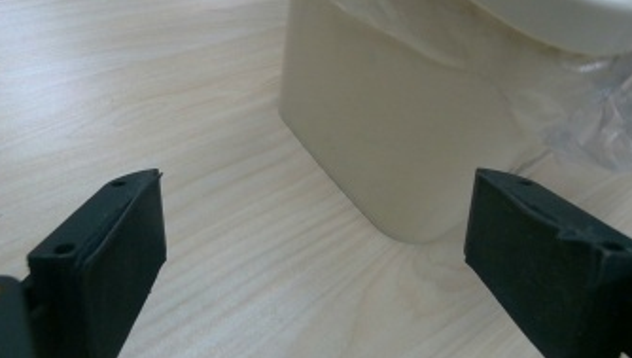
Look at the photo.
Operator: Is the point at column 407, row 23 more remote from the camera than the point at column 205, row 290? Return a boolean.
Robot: false
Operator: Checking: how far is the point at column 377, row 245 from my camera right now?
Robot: approx. 22.9 cm
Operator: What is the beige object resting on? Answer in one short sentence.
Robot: It is resting on a light wood-grain surface.
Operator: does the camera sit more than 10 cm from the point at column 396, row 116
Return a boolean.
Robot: true
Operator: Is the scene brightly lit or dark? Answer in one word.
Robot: Bright
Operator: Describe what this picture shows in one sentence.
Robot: Two dark gripper fingers frame a pale wood-grain surface with a beige, rounded-corner container and some clear plastic film at the upper right.
